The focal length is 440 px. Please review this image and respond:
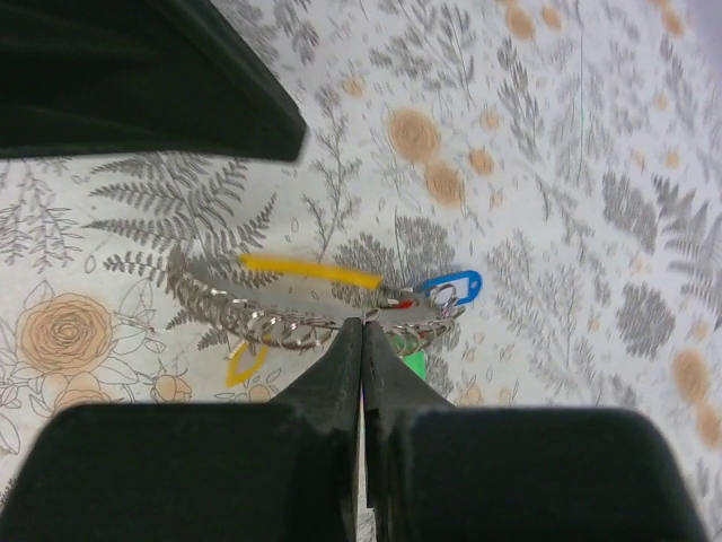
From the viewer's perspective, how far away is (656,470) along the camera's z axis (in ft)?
0.10

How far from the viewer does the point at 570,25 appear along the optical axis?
15.19 inches

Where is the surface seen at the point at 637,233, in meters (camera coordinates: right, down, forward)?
(0.223, -0.035, 0.358)

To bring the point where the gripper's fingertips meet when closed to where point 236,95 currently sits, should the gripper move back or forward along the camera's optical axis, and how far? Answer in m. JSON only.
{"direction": "back", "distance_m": 0.064}

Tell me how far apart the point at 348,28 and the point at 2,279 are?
25.5cm

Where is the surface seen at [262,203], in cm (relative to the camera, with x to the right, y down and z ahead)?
(-6.0, -4.2, 25.8)

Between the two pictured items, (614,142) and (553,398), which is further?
(614,142)

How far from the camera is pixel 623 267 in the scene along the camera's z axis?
344 mm

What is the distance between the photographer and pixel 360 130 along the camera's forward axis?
29.0 cm

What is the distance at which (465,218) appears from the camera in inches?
11.95

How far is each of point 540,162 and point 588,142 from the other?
0.06 metres

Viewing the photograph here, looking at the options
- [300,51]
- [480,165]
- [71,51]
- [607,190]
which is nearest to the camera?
[71,51]

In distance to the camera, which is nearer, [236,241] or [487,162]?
[236,241]

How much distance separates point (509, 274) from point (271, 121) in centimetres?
24.7

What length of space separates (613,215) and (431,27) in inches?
8.06

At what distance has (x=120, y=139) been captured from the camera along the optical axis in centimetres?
9.0

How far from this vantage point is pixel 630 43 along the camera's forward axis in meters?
0.41

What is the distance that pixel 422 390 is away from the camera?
8.8cm

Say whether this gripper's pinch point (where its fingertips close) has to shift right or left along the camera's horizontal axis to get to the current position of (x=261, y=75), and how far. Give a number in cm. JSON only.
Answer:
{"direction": "left", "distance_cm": 2.0}

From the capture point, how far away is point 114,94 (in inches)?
3.21

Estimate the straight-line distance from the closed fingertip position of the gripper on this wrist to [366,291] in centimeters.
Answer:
11.8

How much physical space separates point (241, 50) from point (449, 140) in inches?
9.81

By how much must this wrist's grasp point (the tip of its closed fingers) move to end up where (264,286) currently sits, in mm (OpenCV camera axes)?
(-56, -13, 99)

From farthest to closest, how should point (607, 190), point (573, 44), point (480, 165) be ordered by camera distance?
point (573, 44), point (607, 190), point (480, 165)

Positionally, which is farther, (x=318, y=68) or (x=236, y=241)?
(x=318, y=68)

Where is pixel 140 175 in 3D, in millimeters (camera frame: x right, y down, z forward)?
(-122, -55, 238)

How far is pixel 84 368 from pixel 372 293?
0.15m
